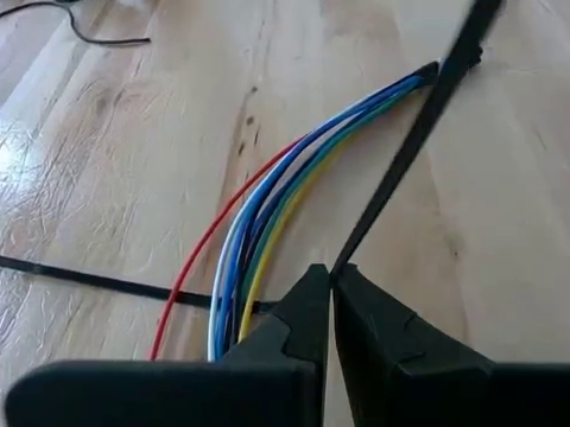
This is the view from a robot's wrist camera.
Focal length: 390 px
(1) From this vantage point, how far off is the wooden desk at [88, 155]?
Solution: That's 21.3 centimeters.
(2) Estimate depth: the surface at [563, 123].
Solution: It's roughly 16.5 centimeters from the lens.
(3) Who is nearer to the camera, the surface at [25, 254] or the surface at [398, 65]?
Solution: The nearer one is the surface at [25, 254].
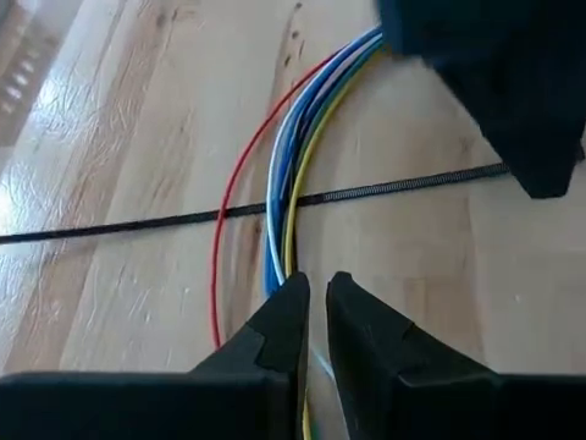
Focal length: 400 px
(4) From this vantage point, how far off is the surface at [548, 172]?
Solution: That's 14.2 centimeters.
(5) Estimate depth: the surface at [354, 223].
Solution: It's roughly 17.3 centimeters from the lens.
(6) Who is nearer to the camera, the surface at [7, 367] or the surface at [551, 325]?
Solution: The nearer one is the surface at [551, 325].
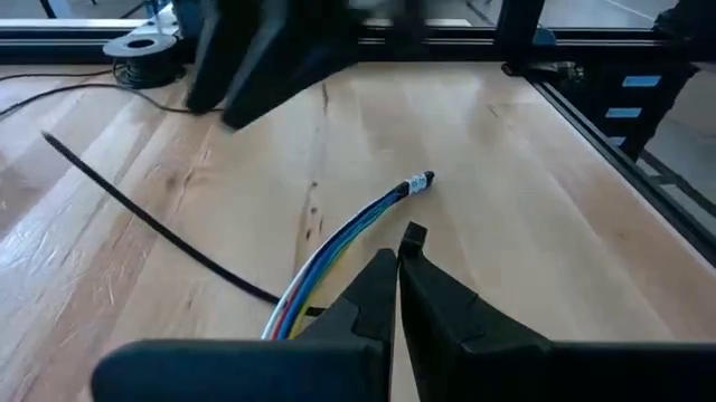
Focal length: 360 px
(7) From this vantage point, how far off is the surface at [303, 139]?
Solution: That's 29.2 centimeters.
(8) Estimate depth: the surface at [77, 176].
Solution: It's roughly 25.0 centimeters from the lens.
(9) Who is nearer to the camera, the surface at [27, 21] or the surface at [188, 140]?
Solution: The nearer one is the surface at [188, 140].
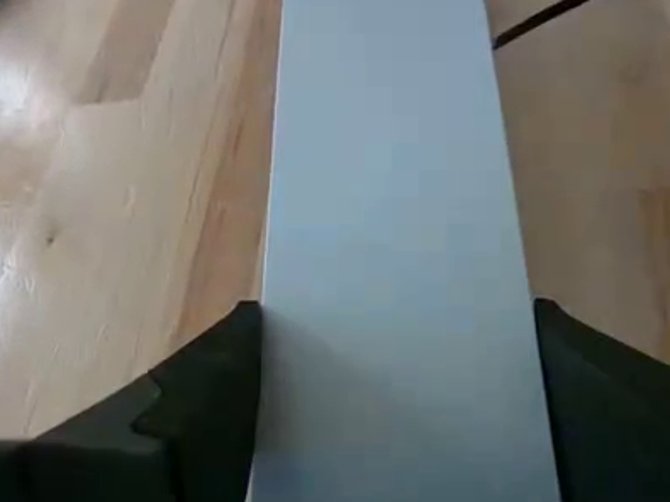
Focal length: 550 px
(10) From this vantage point, how far off is the strip at [387, 231]?
Solution: That's 10.5 centimeters.
(11) Estimate depth: the surface at [396, 396].
Solution: It's roughly 9.3 centimeters from the lens.
(12) Who is nearer to the camera, the surface at [7, 0] or the surface at [161, 265]?
Solution: The nearer one is the surface at [161, 265].
